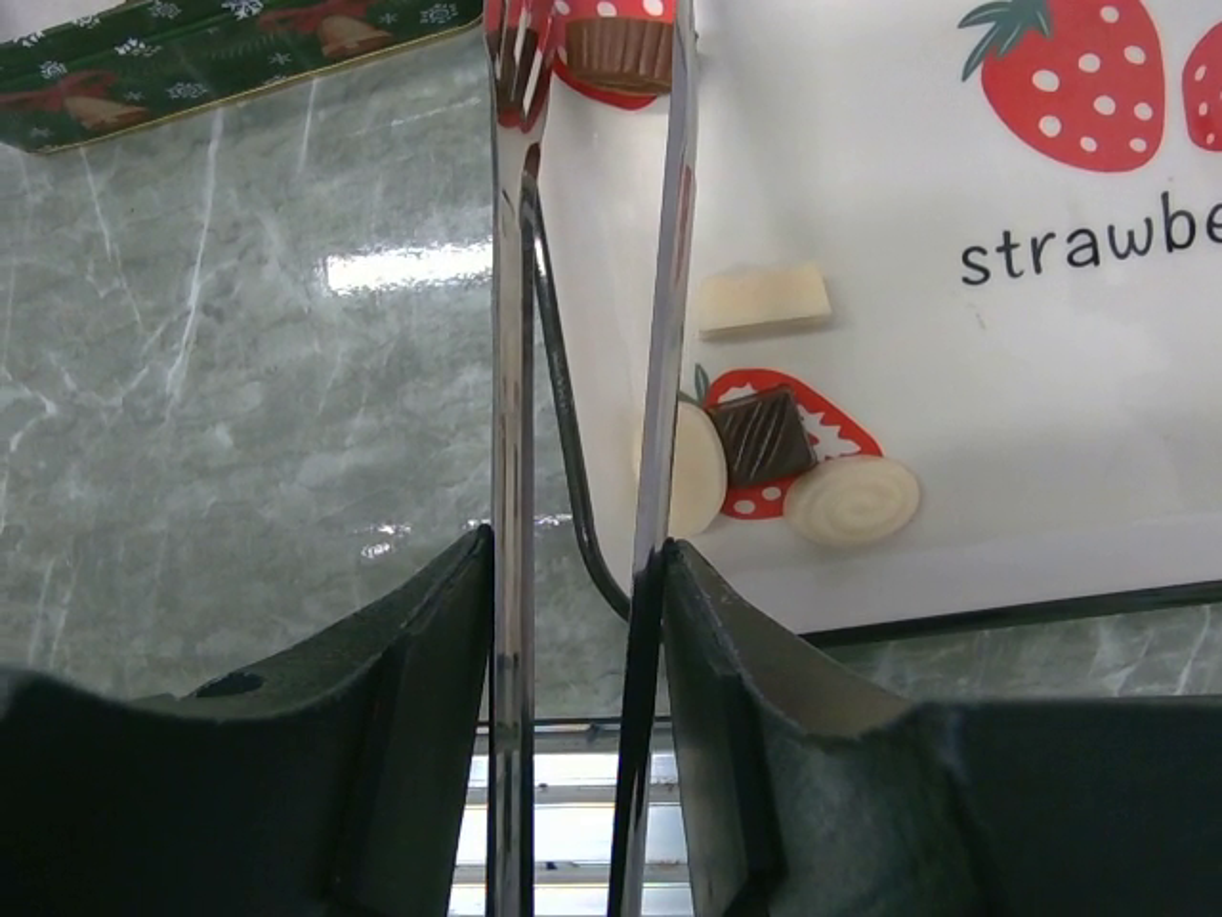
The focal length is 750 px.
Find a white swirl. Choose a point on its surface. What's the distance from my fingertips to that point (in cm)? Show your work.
Where the fingertips would meet: at (578, 552), depth ~ 14.9 cm
White swirl: at (854, 501), depth ~ 22.1 cm
Ahead = object depth - fingertip depth = 22.1 - 14.9 = 7.2 cm
Right of the fingertips ~ 7.9 cm
Down from the fingertips ~ -0.6 cm
Distance = sqrt(ahead**2 + right**2 + down**2) = sqrt(7.2**2 + 7.9**2 + (-0.6)**2) = 10.7 cm
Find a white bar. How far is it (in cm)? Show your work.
Location: (764, 300)
Edge pixels: (697, 307), (825, 289)
Span in the image = sqrt((825 - 697)**2 + (307 - 289)**2) = 129 px
Physical span ~ 3.5 cm
Distance from the camera = focal length * physical span / span in the image = 750 * 3.5 / 129 = 20.3 cm
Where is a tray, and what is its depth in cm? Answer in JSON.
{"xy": [1070, 438], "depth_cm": 21.9}
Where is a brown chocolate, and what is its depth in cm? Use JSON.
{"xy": [617, 48], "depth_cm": 20.2}
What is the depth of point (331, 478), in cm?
24.8
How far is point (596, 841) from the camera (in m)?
0.25
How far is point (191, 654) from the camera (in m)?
0.26
